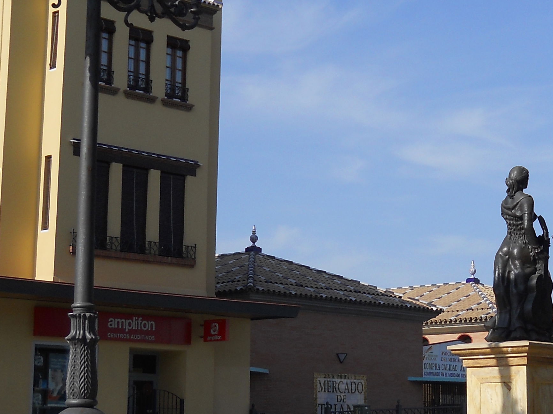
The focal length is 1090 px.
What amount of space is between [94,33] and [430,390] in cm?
2891

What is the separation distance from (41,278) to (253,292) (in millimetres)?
8248

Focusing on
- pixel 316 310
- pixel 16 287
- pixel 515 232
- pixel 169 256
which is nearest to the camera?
pixel 515 232

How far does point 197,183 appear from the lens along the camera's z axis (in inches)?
1114

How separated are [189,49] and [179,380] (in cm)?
858

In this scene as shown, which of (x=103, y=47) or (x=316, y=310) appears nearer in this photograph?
(x=103, y=47)

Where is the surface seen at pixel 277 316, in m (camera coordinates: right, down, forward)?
(0.04, 2.88, 28.37)

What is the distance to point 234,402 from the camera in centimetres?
2860

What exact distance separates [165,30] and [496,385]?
18228 millimetres

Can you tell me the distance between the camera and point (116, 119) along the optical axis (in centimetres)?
2680

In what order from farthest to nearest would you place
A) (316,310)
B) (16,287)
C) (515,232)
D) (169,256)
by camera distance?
(316,310)
(169,256)
(16,287)
(515,232)

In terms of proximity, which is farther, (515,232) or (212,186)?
(212,186)

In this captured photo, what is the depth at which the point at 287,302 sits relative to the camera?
32.8 m

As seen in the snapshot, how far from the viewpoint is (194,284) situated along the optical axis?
91.8ft

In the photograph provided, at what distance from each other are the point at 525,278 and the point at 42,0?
17.5 meters

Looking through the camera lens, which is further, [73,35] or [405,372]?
[405,372]

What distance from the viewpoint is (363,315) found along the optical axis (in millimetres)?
34922

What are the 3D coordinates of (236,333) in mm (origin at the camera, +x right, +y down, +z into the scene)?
(-1057, 3361, 28713)

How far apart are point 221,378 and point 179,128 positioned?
661cm

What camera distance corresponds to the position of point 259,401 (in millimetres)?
31763

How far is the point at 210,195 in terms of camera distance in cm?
2853

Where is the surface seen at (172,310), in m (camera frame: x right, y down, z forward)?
(-2.55, 2.56, 26.93)

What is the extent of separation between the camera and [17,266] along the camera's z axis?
2549 cm
